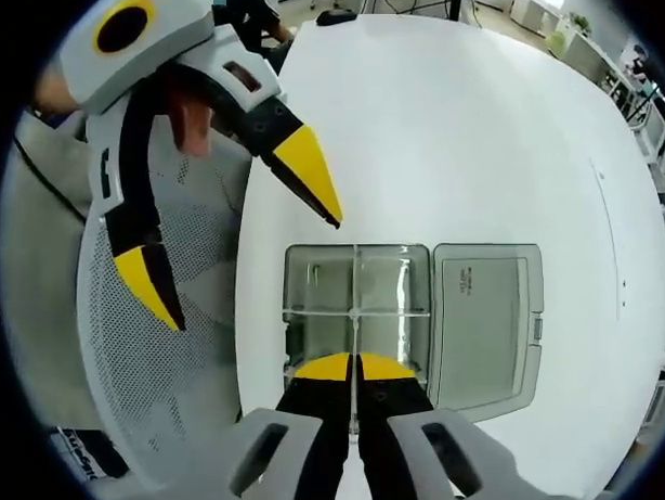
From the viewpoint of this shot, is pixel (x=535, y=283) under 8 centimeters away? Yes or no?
No
